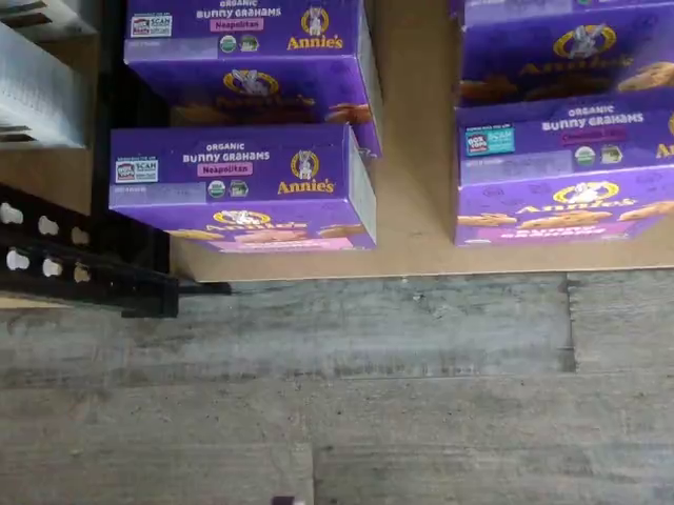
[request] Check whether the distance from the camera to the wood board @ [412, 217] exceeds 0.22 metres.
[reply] Yes.
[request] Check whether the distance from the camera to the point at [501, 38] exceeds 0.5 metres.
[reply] No.
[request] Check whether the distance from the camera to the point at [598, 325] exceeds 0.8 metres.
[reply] No.
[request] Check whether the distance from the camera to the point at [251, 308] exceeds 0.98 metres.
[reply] No.
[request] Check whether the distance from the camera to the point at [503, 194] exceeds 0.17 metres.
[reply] Yes.
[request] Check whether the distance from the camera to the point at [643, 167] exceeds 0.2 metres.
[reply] Yes.
